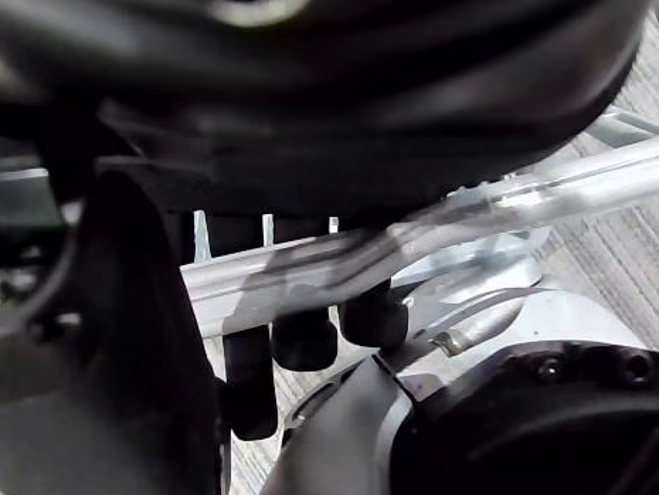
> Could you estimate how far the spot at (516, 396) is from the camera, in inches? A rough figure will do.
Estimated at 4 inches.
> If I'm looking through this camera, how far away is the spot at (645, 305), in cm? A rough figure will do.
I'd say 56 centimeters.
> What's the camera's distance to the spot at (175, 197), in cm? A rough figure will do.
The spot at (175, 197) sits about 7 centimeters away.
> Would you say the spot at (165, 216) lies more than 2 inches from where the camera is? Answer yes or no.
yes
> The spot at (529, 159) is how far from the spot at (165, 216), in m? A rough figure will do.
approx 0.07 meters
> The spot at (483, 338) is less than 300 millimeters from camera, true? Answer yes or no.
yes
